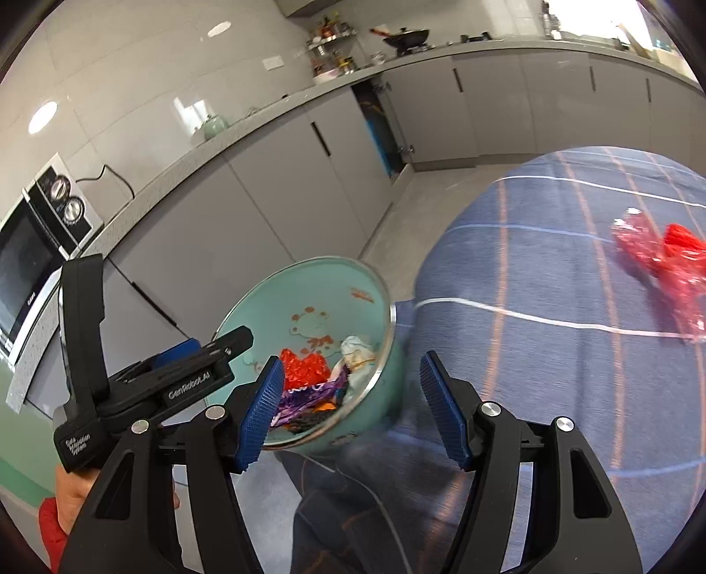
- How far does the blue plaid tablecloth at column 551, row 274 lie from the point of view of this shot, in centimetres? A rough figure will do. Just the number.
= 16
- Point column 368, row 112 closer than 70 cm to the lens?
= No
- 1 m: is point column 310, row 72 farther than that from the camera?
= Yes
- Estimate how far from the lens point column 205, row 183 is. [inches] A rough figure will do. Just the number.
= 23
